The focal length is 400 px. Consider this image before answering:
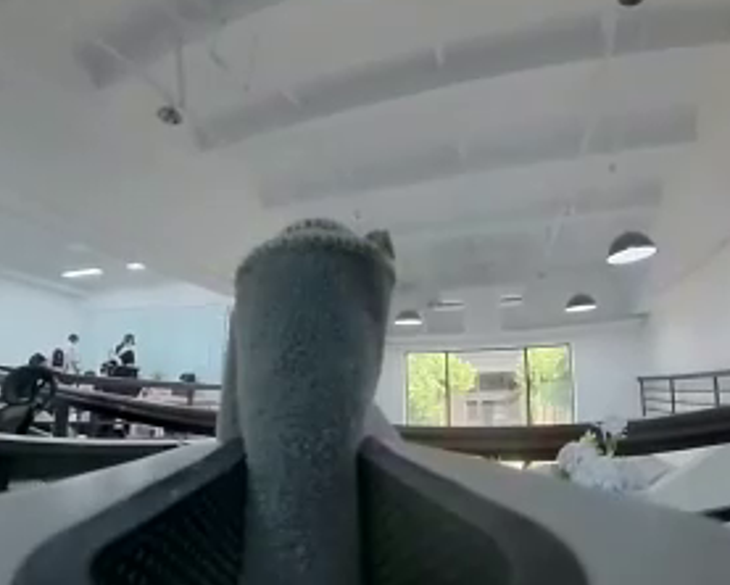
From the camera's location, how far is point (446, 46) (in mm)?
2931

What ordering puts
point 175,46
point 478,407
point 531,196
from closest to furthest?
point 175,46
point 531,196
point 478,407

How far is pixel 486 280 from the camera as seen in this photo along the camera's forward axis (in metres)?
6.957

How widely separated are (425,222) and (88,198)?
455.9cm

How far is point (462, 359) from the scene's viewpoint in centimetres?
727.3

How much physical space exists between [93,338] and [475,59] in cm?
670.3

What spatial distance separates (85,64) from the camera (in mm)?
2455

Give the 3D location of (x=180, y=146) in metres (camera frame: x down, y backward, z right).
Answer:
(-1.636, -3.901, -2.048)

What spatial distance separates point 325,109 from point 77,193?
262.5 centimetres

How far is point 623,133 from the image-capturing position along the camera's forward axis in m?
3.911

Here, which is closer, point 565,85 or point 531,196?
point 565,85

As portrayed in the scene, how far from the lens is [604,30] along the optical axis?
268.2 cm

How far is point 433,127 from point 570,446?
4.089m

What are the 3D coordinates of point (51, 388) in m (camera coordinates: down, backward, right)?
(0.373, -1.113, -1.076)

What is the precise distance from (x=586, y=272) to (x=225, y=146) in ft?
19.849

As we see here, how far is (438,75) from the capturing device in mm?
3204

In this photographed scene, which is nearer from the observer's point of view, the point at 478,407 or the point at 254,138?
the point at 254,138

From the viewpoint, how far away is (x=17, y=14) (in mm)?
1756

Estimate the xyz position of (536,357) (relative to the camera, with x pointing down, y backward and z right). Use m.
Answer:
(1.159, -6.902, 3.020)

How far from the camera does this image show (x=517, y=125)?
3931mm

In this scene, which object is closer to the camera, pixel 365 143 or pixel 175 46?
pixel 175 46

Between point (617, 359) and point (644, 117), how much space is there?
425.9cm

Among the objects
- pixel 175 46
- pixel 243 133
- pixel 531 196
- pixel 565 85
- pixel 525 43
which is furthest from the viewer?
pixel 531 196
